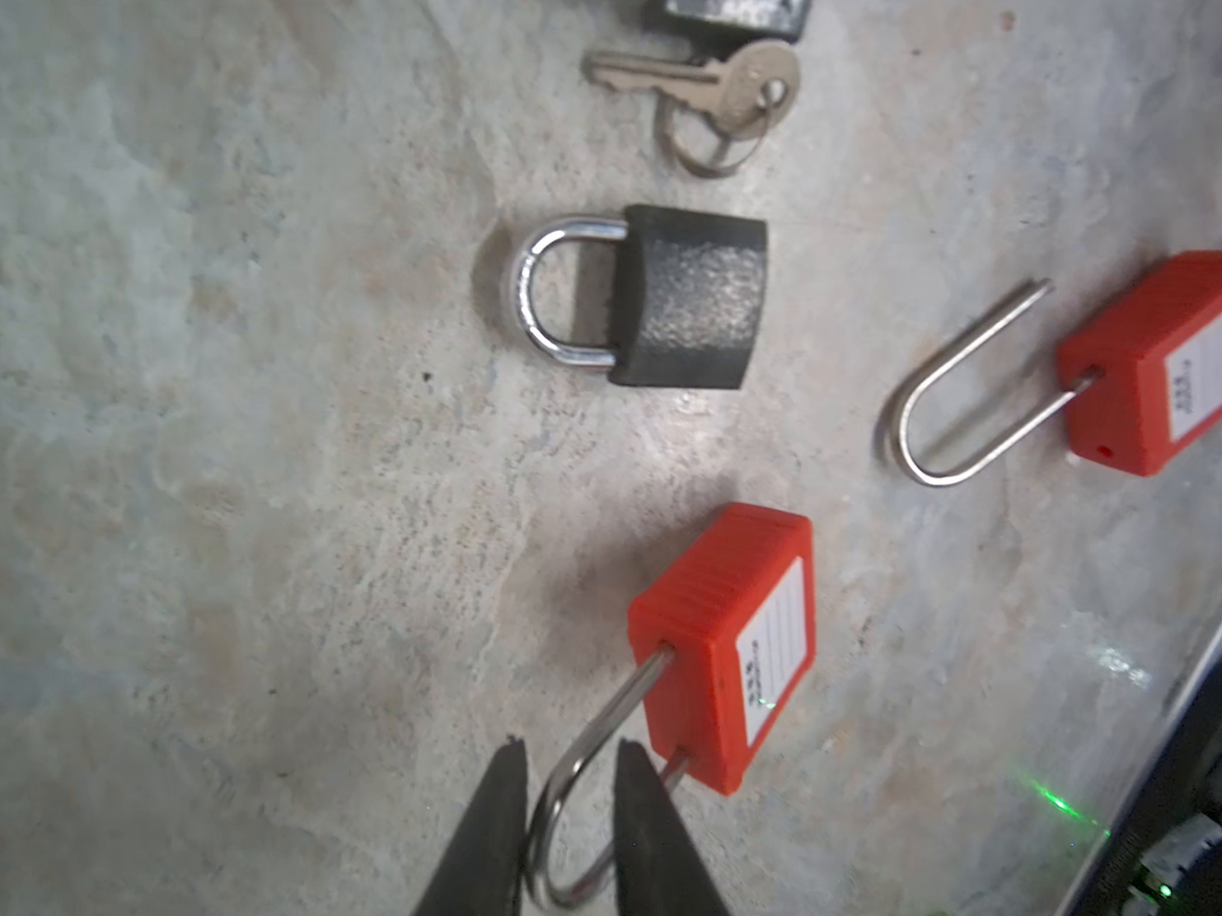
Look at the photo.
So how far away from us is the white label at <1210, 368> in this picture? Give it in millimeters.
About 145 mm from the camera.

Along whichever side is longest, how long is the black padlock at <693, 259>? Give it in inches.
About 2.0 in.

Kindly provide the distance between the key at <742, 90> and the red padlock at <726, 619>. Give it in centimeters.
9.4 cm or so.

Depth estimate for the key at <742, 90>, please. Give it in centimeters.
About 10.5 cm.

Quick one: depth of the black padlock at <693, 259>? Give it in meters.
Close to 0.103 m.

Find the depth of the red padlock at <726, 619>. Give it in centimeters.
Maybe 10.4 cm.

